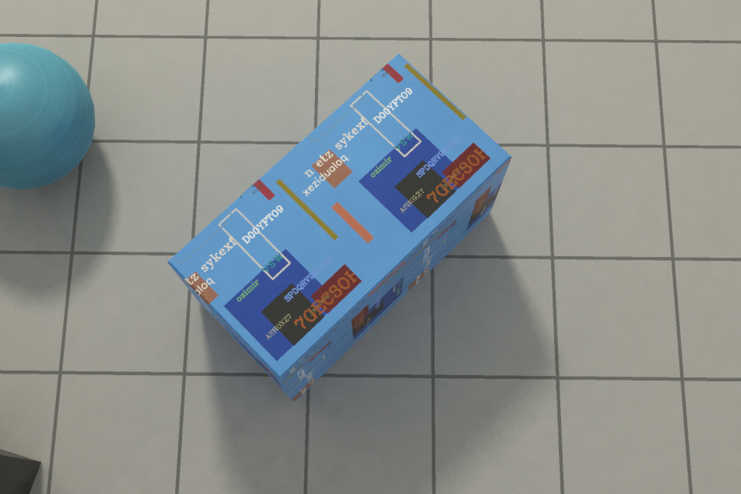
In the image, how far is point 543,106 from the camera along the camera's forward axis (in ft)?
1.577

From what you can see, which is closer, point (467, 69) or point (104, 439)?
point (104, 439)

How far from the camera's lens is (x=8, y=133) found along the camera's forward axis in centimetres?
41.3

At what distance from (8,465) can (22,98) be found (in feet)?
0.506

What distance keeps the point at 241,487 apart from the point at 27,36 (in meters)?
0.252

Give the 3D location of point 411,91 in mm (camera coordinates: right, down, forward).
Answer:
(17, -65, 401)

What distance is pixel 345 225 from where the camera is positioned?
1.264ft

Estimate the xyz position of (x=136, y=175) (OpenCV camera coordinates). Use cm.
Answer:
(-11.4, -3.5, 47.1)

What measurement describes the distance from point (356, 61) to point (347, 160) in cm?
11.2

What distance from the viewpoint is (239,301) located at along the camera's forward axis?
1.236 feet

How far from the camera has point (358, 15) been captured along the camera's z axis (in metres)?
0.495

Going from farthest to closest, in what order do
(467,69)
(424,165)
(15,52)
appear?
(467,69) > (15,52) > (424,165)

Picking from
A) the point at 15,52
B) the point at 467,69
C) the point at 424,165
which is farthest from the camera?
the point at 467,69

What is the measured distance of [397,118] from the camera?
398 millimetres

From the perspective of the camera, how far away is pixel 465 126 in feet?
1.301

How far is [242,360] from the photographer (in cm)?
44.6

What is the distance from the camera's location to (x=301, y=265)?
381mm

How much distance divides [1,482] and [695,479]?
0.299 m

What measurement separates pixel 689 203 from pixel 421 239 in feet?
0.522

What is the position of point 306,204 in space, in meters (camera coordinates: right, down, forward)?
(-0.026, -0.017, 0.388)

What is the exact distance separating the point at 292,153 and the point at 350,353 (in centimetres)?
10.5
